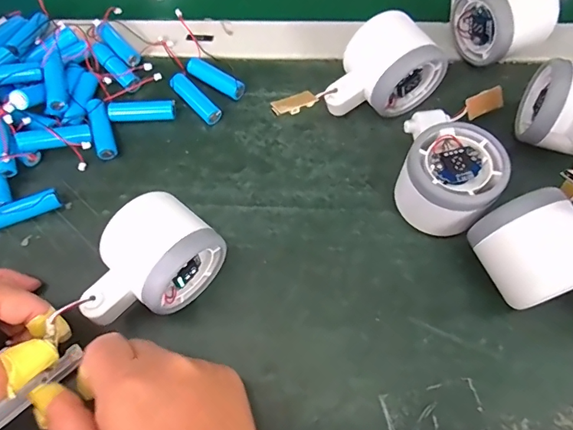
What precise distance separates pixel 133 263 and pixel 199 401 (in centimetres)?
9.6

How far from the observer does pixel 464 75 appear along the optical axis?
1.197 feet

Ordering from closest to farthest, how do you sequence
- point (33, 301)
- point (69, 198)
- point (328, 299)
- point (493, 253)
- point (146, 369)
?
point (146, 369), point (33, 301), point (493, 253), point (328, 299), point (69, 198)

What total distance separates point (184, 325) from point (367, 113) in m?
0.208

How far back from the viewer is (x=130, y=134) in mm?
349

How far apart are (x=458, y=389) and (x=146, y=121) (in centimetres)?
28.9

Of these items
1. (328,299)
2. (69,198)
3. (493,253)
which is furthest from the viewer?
(69,198)

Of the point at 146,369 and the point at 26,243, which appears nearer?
the point at 146,369

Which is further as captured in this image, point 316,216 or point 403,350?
point 316,216

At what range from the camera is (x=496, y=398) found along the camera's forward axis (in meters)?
0.263

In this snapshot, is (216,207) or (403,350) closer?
(403,350)

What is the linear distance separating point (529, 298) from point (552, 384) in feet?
0.194

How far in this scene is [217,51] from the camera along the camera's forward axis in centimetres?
38.1

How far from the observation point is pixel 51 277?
301mm

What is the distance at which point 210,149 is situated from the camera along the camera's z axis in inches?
13.43

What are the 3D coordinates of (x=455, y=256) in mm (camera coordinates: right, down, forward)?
(112, 28, 299)

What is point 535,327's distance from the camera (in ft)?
0.919

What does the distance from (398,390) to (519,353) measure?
7.8cm

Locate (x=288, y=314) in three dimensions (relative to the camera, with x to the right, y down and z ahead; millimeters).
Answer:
(1, 64, 287)

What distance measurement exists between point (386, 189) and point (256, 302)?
0.123 meters

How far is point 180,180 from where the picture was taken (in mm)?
330

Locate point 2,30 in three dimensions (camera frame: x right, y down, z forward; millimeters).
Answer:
(-230, -149, 353)

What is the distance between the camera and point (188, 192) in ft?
1.065
